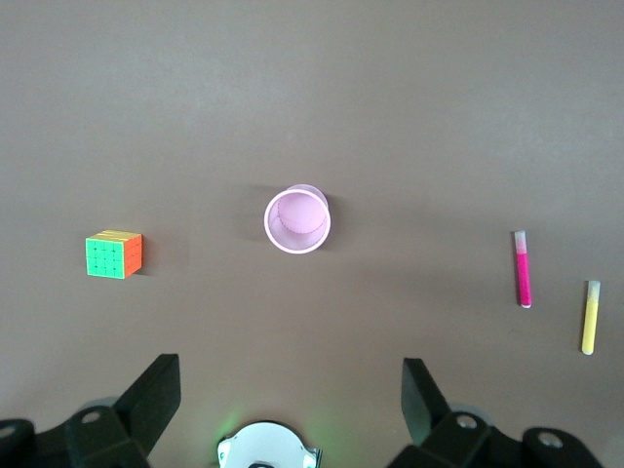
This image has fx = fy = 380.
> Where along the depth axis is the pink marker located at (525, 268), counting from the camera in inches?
24.0 in
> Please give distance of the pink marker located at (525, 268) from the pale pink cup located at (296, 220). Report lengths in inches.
14.9 in
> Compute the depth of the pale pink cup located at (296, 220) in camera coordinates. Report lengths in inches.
24.0 in
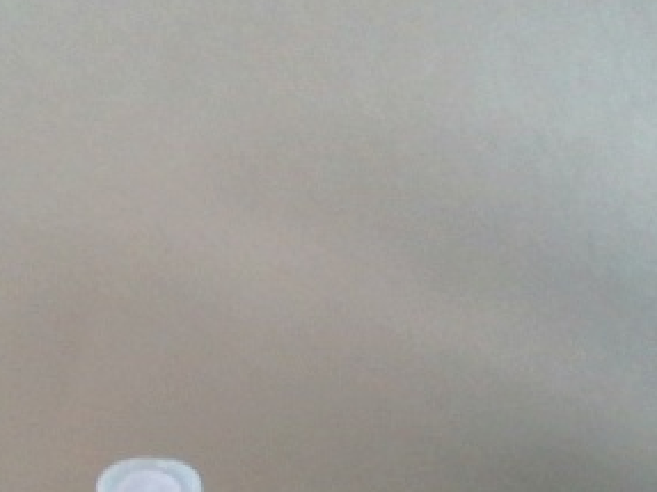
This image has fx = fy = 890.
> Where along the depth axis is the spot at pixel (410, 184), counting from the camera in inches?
14.7 in
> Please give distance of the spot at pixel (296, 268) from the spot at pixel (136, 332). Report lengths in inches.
2.9 in
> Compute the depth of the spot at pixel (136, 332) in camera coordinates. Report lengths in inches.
14.8 in
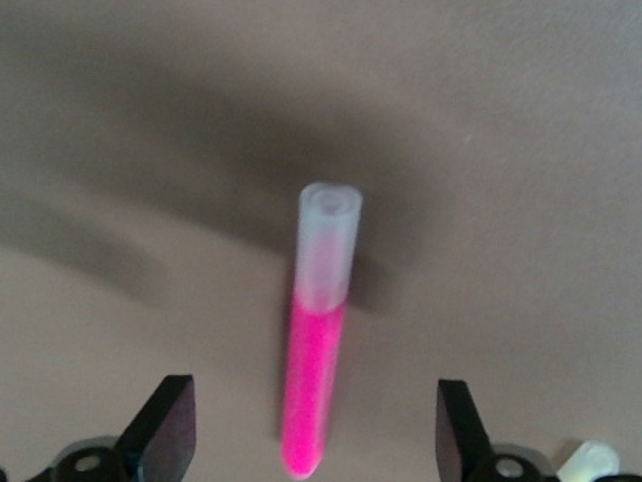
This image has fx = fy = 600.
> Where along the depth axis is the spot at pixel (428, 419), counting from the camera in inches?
9.0 in
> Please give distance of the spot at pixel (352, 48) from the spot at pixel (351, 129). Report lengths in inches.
0.8 in
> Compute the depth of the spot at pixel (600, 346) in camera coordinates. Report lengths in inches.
7.6 in
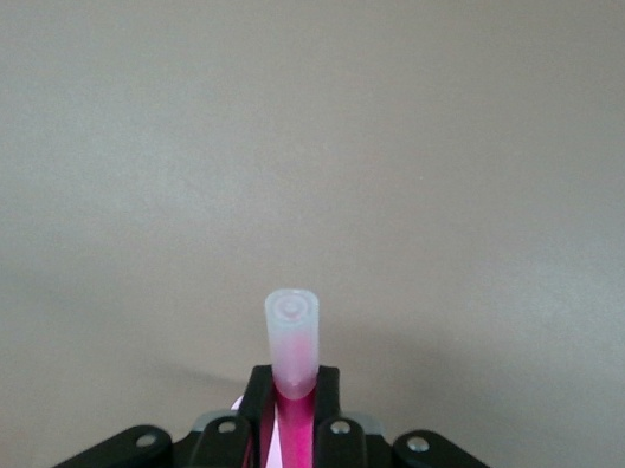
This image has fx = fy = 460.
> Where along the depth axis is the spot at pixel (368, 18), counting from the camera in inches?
15.4 in
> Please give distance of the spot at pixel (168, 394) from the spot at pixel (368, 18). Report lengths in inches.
14.0 in
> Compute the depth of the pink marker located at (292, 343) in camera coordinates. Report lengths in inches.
5.4 in
